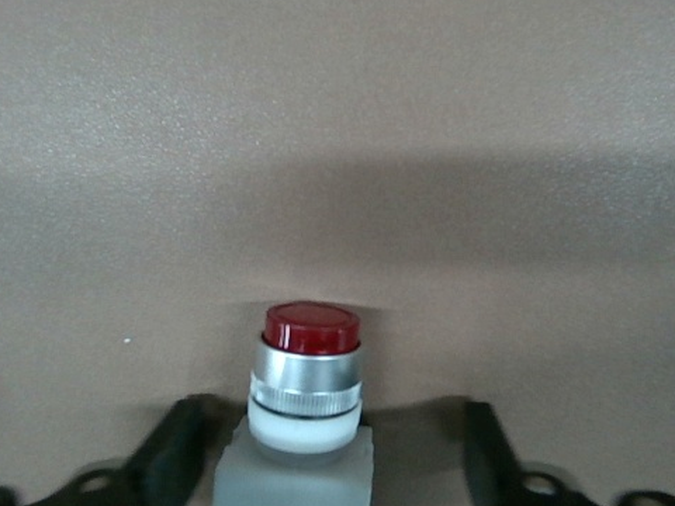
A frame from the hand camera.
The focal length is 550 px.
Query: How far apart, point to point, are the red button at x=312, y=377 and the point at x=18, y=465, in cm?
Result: 9.5 centimeters.
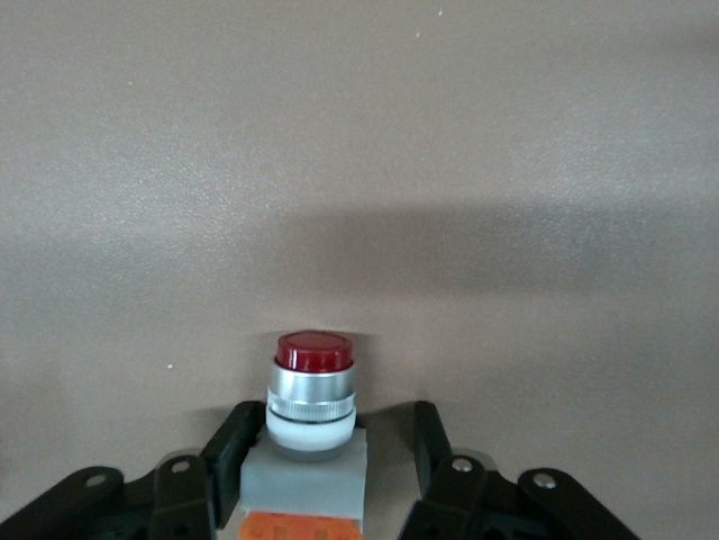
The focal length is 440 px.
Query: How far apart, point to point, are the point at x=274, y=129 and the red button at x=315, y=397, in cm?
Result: 8.6 centimeters.
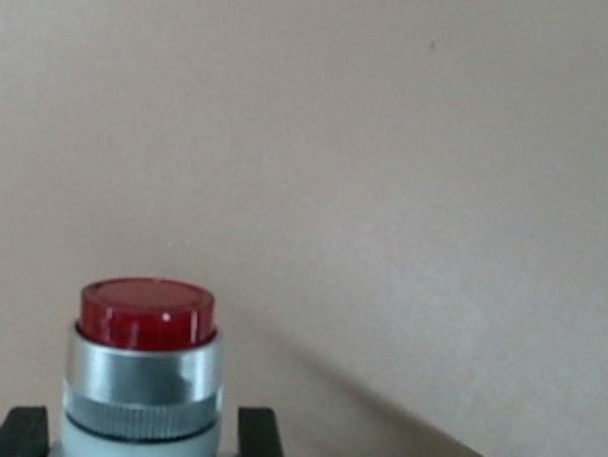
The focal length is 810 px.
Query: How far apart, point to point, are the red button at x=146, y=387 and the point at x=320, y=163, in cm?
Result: 32.6 centimeters.
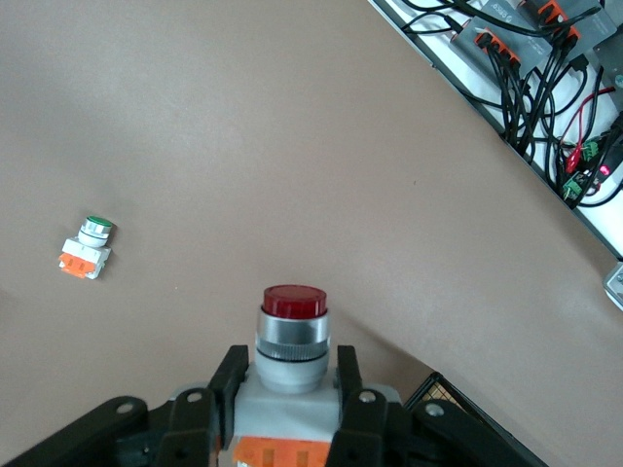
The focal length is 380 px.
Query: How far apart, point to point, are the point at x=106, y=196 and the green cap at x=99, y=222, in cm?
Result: 3.2 centimeters.
